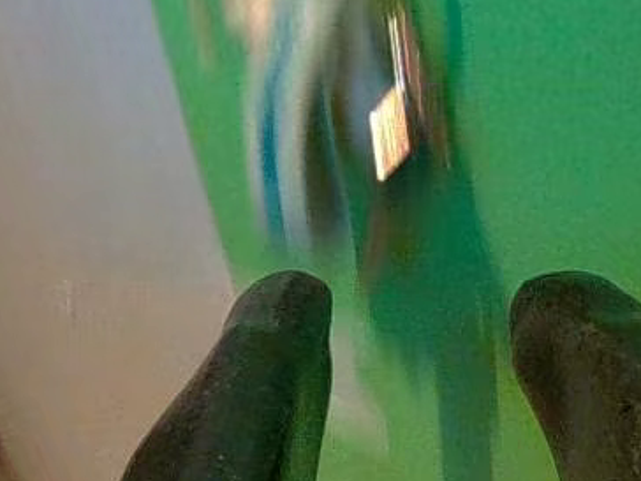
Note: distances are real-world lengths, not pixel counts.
What's the straight distance from the point at 143,446 over to the point at 611,14? Between the point at 143,446 and the point at 611,14, the distance is 8.0 cm.
Figure out the depth difference between the point at 562,141 and the closer point at 224,384 The point at 562,141 is more remote from the camera than the point at 224,384 by 3.5 cm.
Say the depth of the point at 247,458. The point at 247,458 sits 6.4 cm from the camera.
